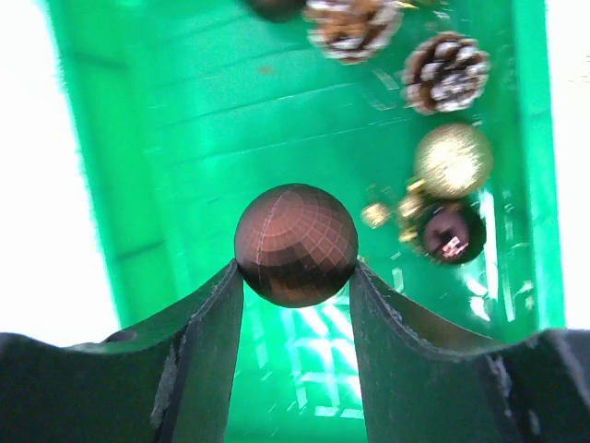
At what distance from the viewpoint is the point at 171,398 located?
6.5cm

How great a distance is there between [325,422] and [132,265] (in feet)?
0.58

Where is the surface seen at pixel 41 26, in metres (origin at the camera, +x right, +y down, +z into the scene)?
(-0.201, -0.156, 0.279)

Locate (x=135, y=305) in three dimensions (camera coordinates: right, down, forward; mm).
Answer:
(-105, 52, 231)

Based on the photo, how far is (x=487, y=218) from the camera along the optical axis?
0.21 m

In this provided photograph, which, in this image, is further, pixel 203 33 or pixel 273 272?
pixel 203 33

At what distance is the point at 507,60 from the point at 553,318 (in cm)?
11.4

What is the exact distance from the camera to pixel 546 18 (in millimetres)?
134

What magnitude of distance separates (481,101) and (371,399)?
0.17 m

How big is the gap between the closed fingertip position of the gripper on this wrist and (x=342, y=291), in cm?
10.0

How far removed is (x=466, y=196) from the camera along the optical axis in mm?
187

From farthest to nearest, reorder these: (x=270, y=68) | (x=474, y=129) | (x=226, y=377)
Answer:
(x=270, y=68), (x=474, y=129), (x=226, y=377)

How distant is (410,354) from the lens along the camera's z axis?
0.215 ft

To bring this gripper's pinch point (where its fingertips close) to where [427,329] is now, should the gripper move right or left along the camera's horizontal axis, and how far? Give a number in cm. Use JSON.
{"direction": "right", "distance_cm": 3.0}

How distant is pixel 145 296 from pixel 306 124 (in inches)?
6.10

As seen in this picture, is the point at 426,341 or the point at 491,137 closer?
the point at 426,341

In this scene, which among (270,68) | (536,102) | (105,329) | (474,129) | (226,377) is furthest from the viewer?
(105,329)

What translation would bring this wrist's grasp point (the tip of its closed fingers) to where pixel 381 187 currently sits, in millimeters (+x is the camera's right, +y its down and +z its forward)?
(52, -42, 72)

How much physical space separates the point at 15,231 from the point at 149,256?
0.18 m

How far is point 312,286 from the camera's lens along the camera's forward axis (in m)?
0.12

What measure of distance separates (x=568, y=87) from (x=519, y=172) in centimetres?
7.4

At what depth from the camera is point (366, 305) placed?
0.358 ft

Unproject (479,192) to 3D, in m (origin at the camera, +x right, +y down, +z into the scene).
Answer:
(0.103, -0.019, 0.204)

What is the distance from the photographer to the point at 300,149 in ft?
0.76

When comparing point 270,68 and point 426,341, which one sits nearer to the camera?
point 426,341

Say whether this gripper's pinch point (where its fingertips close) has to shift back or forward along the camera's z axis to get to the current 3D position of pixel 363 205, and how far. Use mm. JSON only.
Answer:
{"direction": "forward", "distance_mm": 77}

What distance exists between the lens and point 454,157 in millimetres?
174
